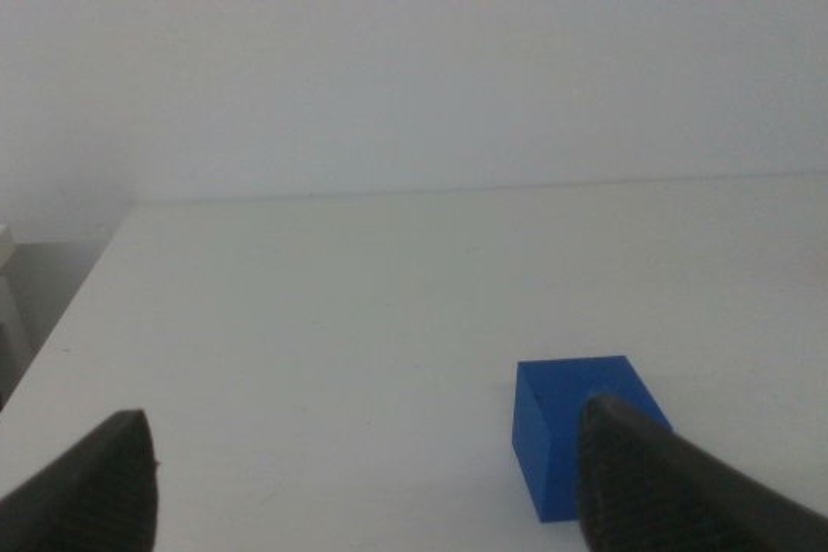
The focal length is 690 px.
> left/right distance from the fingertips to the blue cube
8.8 cm to the right
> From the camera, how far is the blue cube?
30.7 cm
